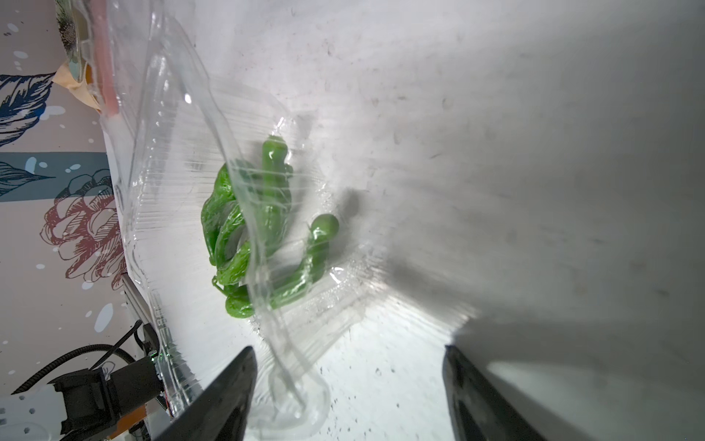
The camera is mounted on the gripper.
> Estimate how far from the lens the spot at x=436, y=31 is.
That's 7.9 cm.
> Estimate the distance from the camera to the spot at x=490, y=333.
Looks like 8.6 cm.
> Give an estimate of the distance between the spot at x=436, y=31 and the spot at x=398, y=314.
Approximately 10.0 cm.
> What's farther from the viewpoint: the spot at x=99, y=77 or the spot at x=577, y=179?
Looks like the spot at x=99, y=77.
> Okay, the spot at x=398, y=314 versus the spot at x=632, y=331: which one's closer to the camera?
It's the spot at x=632, y=331.
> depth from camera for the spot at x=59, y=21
Somewhere near 42.3 cm.
